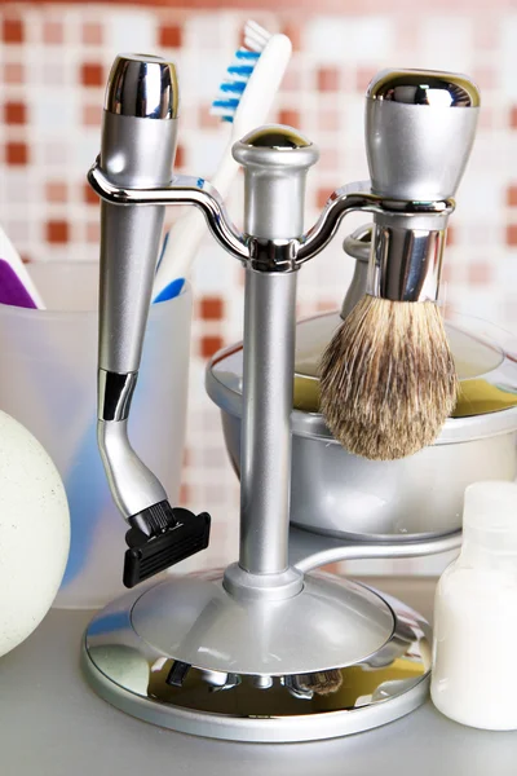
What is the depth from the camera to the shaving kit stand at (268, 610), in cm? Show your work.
Edge pixels: (379, 77), (349, 736)
True size across the line of sight ≈ 19.0 cm
Apparent size = √((379 - 349)² + (736 - 77)²) = 660 px
Focal length ≈ 2330 px
Depth = focal length × true size / apparent size = 2330 × 19.0 / 660 = 67.1 cm
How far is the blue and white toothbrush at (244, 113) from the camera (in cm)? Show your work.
Edge pixels: (272, 33), (161, 299)
True size across the line of sight ≈ 9.0 cm
Apparent size = √((272 - 161)² + (299 - 33)²) = 288 px
Depth = focal length × true size / apparent size = 2330 × 9.0 / 288 = 72.8 cm
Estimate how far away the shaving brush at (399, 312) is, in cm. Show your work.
Edge pixels: (414, 71), (382, 459)
True size across the line of sight ≈ 10.9 cm
Apparent size = √((414 - 382)² + (459 - 71)²) = 389 px
Depth = focal length × true size / apparent size = 2330 × 10.9 / 389 = 65.3 cm
